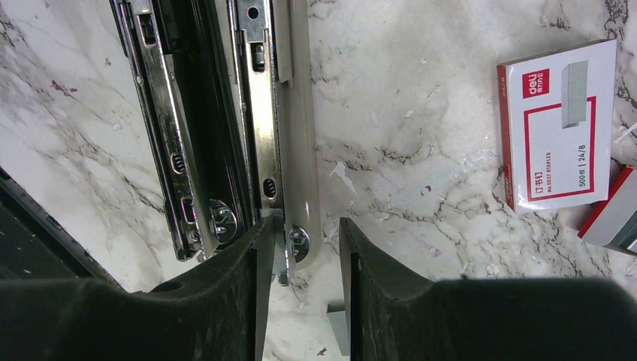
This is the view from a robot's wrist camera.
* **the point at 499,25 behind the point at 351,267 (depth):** 4.2 centimetres
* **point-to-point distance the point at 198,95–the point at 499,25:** 13.2 centimetres
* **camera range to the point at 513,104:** 13.5 centimetres
